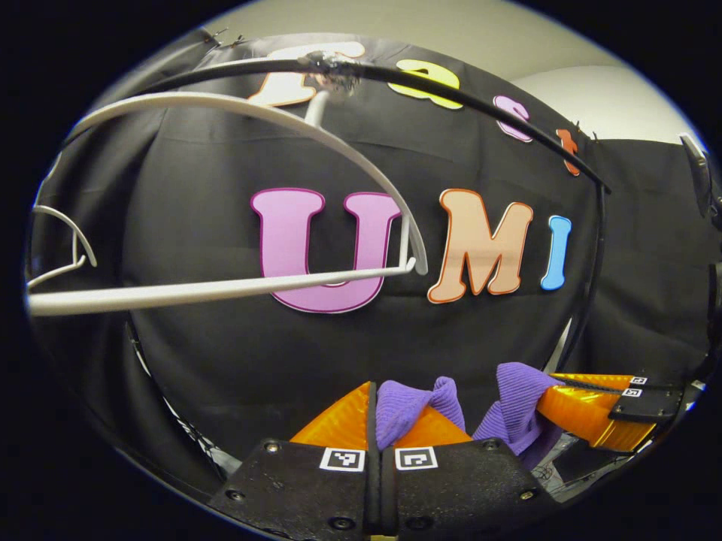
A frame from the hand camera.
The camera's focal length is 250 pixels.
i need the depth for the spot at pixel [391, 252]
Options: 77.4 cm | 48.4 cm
48.4 cm

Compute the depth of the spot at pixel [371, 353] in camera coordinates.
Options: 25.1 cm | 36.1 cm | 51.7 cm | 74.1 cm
51.7 cm

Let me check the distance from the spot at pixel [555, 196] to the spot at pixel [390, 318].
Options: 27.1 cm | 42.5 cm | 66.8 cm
66.8 cm

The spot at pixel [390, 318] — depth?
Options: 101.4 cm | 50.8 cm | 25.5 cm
50.8 cm

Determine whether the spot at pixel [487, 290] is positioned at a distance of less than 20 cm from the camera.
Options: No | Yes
No

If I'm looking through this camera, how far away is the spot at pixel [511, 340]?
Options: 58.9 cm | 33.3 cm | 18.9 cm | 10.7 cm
58.9 cm

